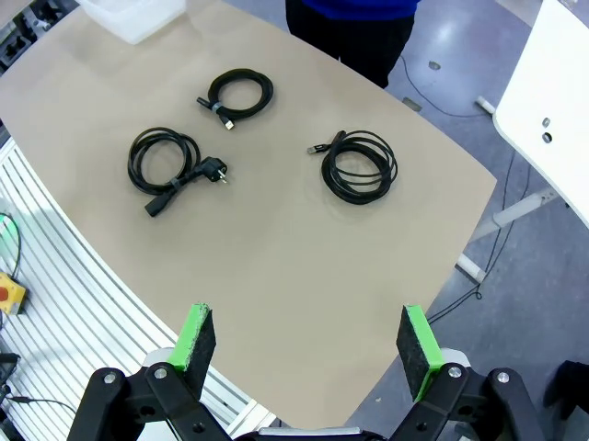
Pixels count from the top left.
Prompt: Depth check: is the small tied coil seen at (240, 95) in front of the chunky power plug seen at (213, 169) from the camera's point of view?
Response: nope

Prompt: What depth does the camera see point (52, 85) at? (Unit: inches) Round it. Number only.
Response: 24

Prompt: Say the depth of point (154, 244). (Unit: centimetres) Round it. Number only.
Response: 52

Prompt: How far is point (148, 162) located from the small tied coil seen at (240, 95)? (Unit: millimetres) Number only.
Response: 217

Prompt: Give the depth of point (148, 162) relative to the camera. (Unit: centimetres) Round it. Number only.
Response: 56

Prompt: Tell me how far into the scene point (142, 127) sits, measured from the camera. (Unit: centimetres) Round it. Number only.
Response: 58

